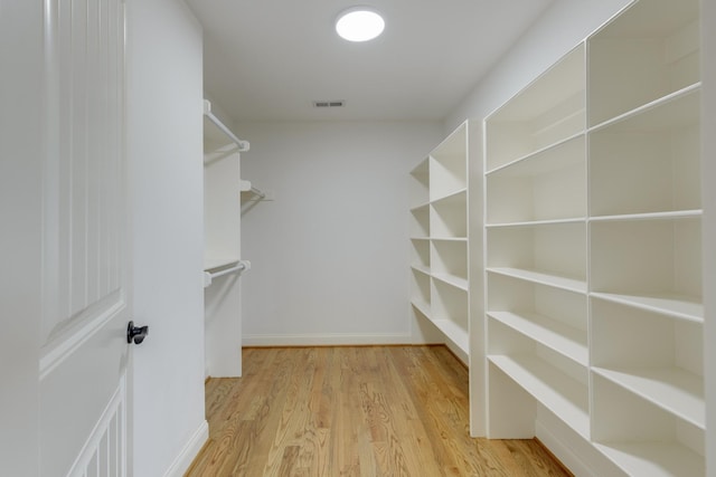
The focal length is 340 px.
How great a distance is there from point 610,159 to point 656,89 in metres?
0.27

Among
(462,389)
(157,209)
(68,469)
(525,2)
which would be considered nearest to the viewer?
(68,469)

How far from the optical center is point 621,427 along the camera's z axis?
1.14 m

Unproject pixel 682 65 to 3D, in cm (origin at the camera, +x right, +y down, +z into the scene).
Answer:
(105, -56, 111)

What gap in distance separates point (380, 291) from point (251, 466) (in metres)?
2.19

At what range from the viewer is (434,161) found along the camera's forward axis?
2.80 meters

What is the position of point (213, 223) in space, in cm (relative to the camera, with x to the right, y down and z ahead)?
(-117, -12, 277)

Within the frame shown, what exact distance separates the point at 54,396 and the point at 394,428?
1963mm

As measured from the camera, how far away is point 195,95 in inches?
75.0

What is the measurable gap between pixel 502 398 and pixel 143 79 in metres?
2.40

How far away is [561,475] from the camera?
5.61ft

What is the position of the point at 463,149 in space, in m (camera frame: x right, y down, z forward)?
(0.80, -0.68, 2.61)

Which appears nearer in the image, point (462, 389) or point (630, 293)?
point (630, 293)

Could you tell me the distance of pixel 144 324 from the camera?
54.9 inches

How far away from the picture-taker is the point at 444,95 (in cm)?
307

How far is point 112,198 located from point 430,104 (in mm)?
2987

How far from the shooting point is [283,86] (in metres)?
2.81

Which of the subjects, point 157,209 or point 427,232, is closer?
point 157,209

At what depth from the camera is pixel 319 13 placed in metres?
1.90

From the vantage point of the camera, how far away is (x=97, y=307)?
0.74 metres

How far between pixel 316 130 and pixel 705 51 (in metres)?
3.29

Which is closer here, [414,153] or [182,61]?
[182,61]

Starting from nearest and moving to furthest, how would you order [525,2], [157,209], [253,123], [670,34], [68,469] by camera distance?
[68,469] → [670,34] → [157,209] → [525,2] → [253,123]
